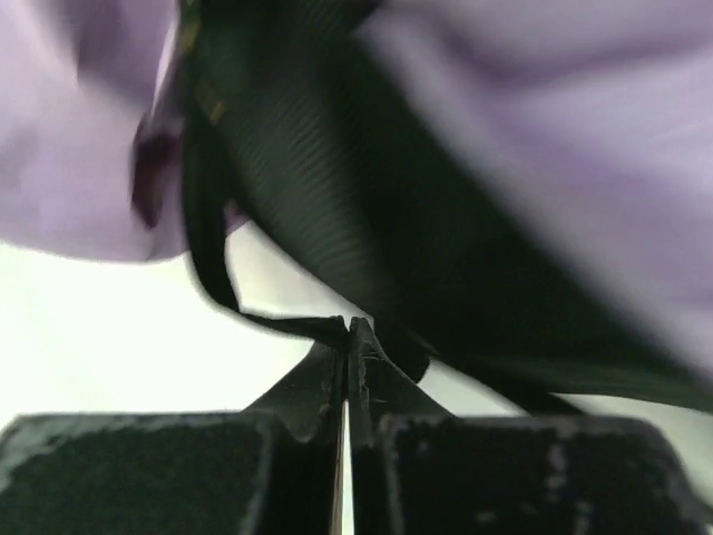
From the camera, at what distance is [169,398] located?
1.075 ft

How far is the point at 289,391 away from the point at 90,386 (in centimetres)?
41.7

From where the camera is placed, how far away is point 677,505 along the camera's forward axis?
0.03 metres

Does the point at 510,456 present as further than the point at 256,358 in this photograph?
No

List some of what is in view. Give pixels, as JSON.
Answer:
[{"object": "ribbon", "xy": [324, 167]}]

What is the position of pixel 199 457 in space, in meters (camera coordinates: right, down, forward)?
(-0.010, 0.013, 0.032)

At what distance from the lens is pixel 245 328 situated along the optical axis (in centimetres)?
21.4

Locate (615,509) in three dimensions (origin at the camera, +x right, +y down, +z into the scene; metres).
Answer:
(0.016, 0.015, 0.029)

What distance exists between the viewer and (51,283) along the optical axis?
362 mm

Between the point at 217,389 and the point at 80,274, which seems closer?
the point at 217,389

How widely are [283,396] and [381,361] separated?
0.089 feet

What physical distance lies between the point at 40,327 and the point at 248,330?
0.29m

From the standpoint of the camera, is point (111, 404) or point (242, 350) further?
point (111, 404)

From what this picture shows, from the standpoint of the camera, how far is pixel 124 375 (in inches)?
14.42

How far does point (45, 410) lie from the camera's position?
0.41 m

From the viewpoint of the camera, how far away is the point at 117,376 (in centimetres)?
37.8

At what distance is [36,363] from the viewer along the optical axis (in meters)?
0.40

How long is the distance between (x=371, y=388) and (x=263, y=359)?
13.9 centimetres
